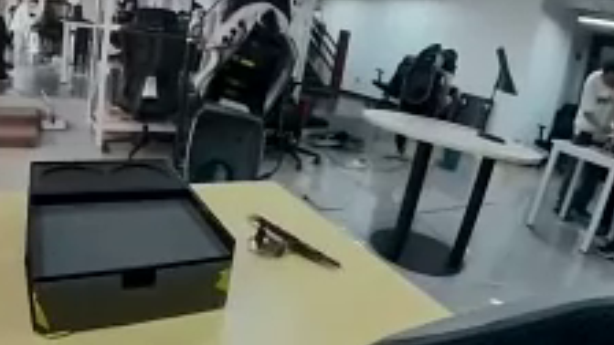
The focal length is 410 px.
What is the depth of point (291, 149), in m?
7.218
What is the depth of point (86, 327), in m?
0.705
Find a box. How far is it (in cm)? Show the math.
Position in the image: (119, 250)
Endpoints: (26, 247), (234, 247)
Span in the image = 234 - 26 = 208 px
Actual span ~ 41.1 cm
Distance = focal length * actual span / span in the image = 410 * 41.1 / 208 = 81.0 cm
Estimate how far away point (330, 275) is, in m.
1.024
